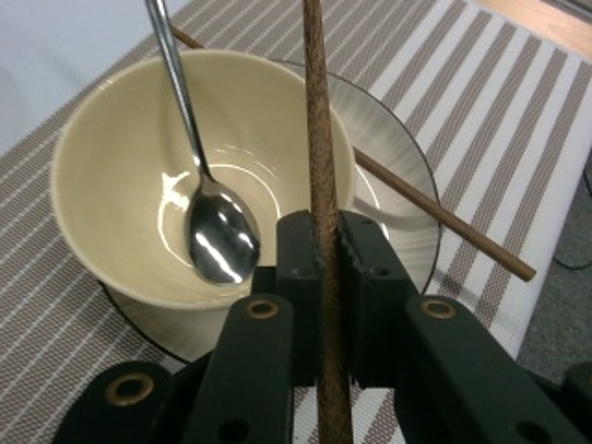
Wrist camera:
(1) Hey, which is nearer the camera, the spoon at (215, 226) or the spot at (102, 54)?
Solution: The spoon at (215, 226)
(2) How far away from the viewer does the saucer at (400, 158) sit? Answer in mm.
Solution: About 235 millimeters
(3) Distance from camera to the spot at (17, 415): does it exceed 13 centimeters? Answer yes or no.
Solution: Yes
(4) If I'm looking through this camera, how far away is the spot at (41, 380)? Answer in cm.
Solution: About 18.7 centimeters
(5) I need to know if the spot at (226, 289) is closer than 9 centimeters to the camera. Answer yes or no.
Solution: No
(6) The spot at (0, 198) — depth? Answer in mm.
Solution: About 220 millimeters
